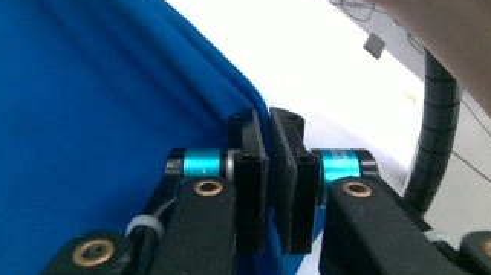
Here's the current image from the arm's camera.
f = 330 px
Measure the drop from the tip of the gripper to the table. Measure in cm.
4.3

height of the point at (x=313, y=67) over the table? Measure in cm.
0.0

